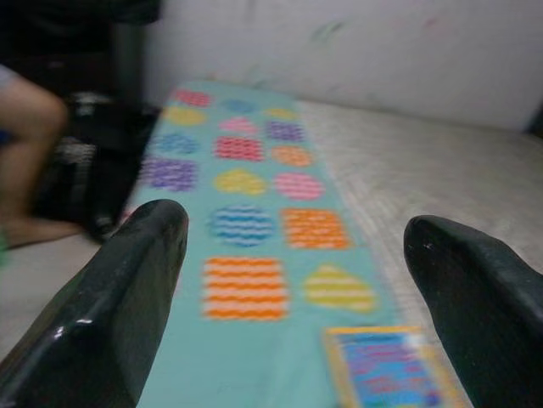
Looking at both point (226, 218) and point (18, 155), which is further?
point (18, 155)

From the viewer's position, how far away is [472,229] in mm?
84

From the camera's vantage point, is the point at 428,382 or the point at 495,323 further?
the point at 428,382

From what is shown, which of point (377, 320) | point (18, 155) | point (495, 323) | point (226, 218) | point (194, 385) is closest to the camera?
point (495, 323)

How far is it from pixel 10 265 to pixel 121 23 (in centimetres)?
71.7

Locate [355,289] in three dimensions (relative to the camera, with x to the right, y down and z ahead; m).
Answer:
(0.135, 0.138, 0.572)

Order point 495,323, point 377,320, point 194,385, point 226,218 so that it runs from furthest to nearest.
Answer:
1. point 226,218
2. point 377,320
3. point 194,385
4. point 495,323

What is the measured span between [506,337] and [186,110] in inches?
42.37

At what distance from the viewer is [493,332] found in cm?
6.5

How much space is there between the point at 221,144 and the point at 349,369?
2.147 ft

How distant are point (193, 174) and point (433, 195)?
62.4 centimetres

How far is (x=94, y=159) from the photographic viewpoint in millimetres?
1004

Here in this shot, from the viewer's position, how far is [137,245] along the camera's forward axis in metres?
0.071

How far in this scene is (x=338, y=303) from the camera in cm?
53.9

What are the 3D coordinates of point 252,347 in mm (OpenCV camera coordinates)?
(-29, 181, 442)

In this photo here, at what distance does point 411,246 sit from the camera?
0.100m

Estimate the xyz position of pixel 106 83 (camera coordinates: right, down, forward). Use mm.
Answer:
(-483, -351, 983)

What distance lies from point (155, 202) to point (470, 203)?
99.6 centimetres

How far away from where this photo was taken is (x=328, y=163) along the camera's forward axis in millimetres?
960

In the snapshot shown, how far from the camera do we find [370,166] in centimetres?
100.1

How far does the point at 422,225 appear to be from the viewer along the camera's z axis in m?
0.097

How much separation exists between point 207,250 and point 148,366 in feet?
1.680
